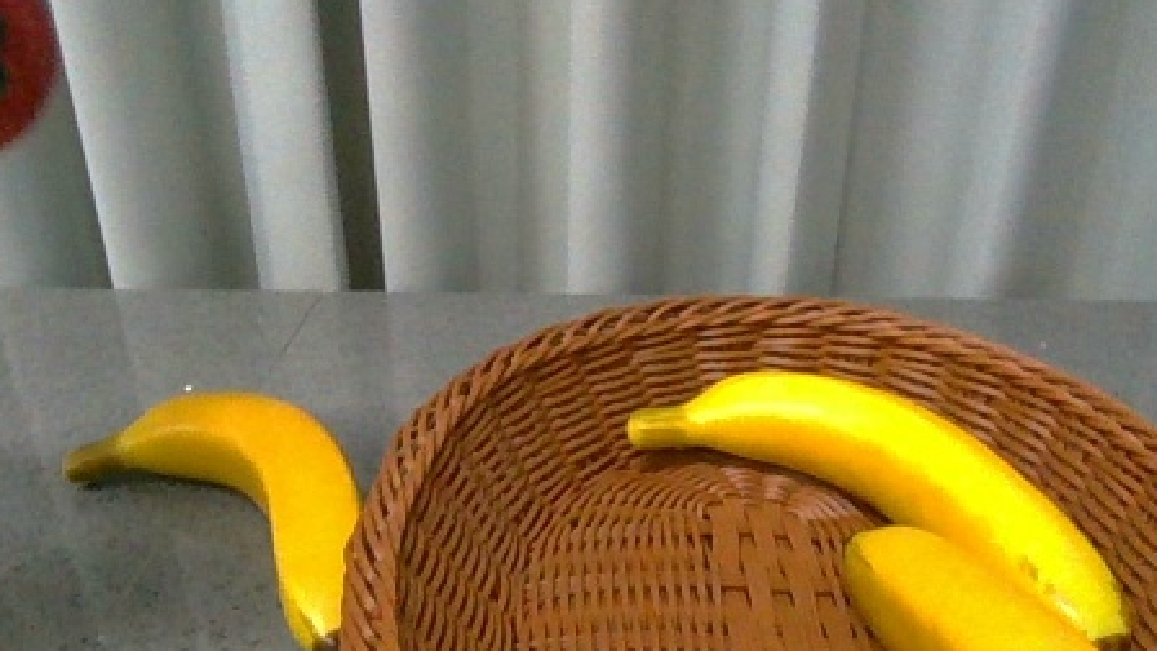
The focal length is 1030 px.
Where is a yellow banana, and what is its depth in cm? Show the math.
Position in the image: (863, 437)
Endpoints: (702, 392), (1103, 564)
Size in pixels = √((1103 - 702)² + (564 - 392)²) = 436 px
Real size ≈ 15.8 cm
Distance = focal length × real size / size in pixels = 1030 × 15.8 / 436 = 37.3 cm
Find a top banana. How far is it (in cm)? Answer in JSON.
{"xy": [262, 448], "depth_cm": 39.7}
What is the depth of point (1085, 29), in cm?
58.0
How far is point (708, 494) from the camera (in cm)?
40.9
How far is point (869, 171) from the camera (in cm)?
64.4
